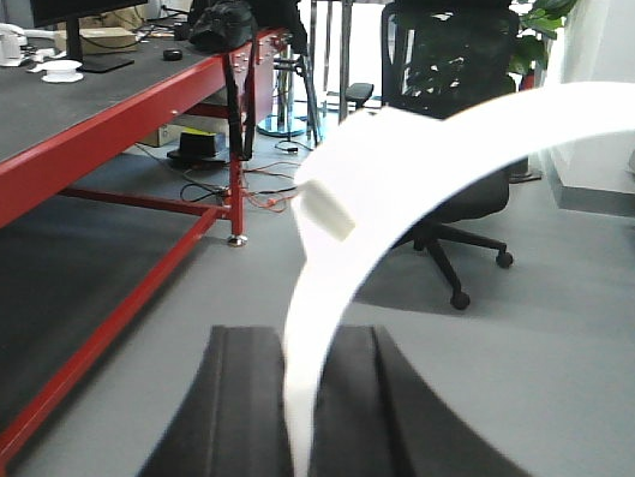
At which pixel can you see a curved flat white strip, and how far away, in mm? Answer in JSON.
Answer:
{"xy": [317, 288], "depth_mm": 89}

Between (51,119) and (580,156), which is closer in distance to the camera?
(51,119)

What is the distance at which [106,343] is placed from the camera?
1578 mm

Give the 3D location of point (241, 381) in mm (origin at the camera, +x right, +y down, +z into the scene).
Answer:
(-11, 21, 90)

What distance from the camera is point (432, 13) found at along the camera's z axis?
2.04 meters

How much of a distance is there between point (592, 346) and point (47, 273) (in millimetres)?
1757

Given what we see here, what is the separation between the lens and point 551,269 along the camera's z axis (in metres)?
2.17

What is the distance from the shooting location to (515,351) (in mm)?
1789

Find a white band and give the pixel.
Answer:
(538, 120)

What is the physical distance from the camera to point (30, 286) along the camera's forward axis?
1956mm

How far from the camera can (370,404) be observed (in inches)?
3.54

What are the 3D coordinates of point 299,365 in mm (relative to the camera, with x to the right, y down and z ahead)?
(-3, 19, 91)

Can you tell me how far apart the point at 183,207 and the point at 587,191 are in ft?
5.39

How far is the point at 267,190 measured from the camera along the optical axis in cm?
263.6

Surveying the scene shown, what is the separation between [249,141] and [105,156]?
2.707 ft

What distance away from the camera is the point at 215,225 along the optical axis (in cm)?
237.2

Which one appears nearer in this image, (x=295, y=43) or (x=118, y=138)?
(x=118, y=138)

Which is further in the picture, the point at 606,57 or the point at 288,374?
the point at 606,57

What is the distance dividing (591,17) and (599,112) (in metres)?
2.68
